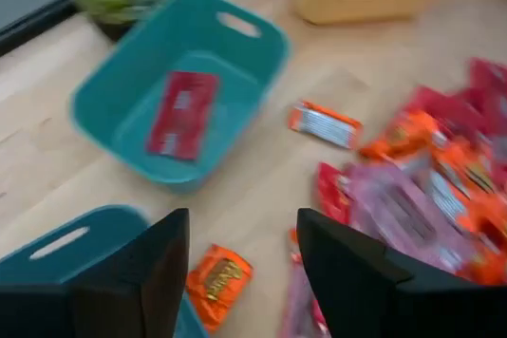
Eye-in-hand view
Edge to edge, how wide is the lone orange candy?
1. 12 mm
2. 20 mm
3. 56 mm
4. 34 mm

4

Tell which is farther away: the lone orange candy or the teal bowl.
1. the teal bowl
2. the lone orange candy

2

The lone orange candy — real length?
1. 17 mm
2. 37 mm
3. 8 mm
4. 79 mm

4

